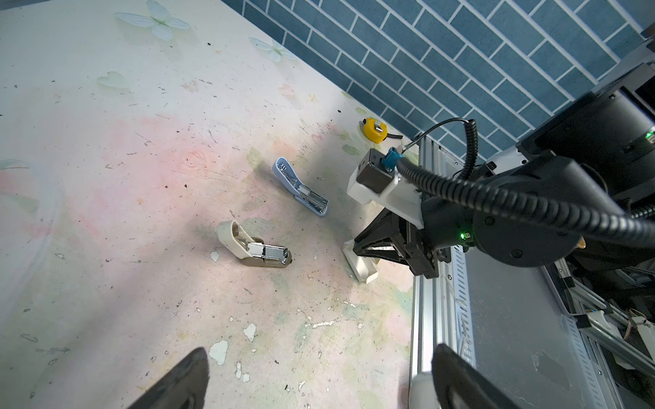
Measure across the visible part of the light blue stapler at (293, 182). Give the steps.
Real span ≈ 11.2 cm
Endpoints: (274, 163), (326, 214)
Span in the image = √((326 - 274)² + (214 - 163)²) = 73 px
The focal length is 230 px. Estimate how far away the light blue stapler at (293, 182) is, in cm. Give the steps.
Distance = focal length · real span / span in the image = 230 · 11.2 / 73 = 35.3 cm
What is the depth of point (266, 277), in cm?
29.6
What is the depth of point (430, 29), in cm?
53.2
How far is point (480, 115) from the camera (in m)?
0.621
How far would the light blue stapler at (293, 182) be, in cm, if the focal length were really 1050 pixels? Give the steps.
Distance = focal length · real span / span in the image = 1050 · 11.2 / 73 = 161.1 cm
